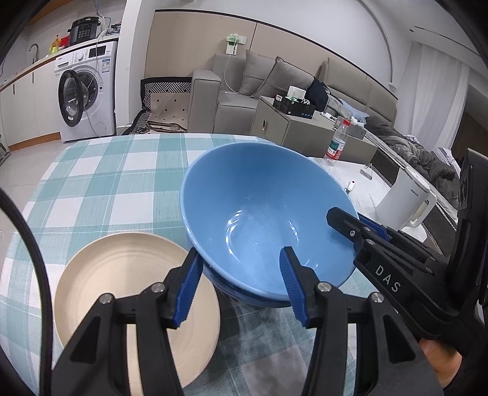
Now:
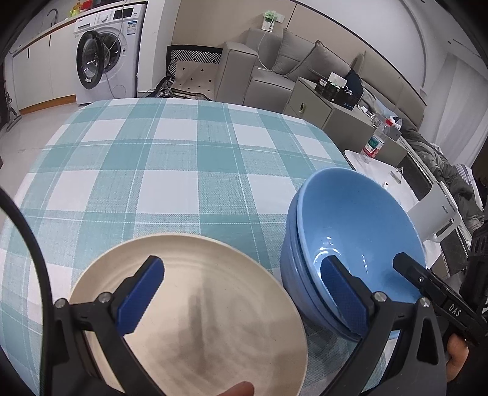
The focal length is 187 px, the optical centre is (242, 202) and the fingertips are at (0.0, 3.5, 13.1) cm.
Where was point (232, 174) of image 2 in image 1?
[180, 191]
